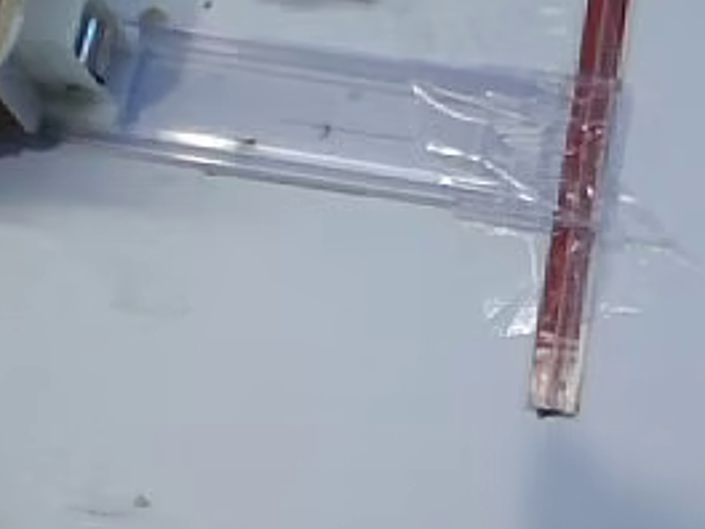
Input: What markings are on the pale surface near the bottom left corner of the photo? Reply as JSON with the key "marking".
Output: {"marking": "small dark specks or smudges"}
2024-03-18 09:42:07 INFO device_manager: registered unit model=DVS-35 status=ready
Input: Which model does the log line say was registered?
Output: DVS-35
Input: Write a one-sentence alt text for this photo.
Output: A clear plastic strip reaches across a pale surface to a red stick, with shiny clear tape where they meet.
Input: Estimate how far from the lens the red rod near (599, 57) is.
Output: about 33.2 cm
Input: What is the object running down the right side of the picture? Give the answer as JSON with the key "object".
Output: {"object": "red rod with a clear or whitish lower end"}
